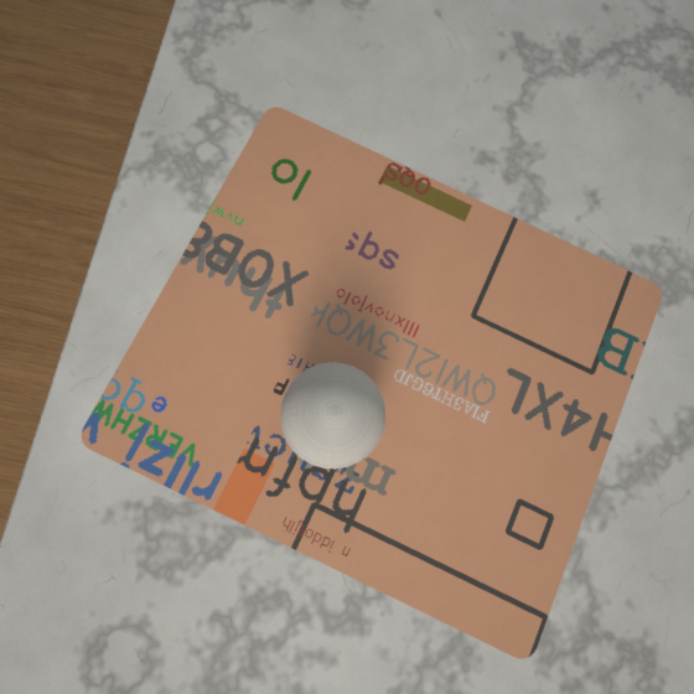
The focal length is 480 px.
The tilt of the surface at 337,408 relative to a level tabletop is 6 degrees.
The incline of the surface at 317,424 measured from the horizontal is 21 degrees.
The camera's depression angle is 80 degrees.
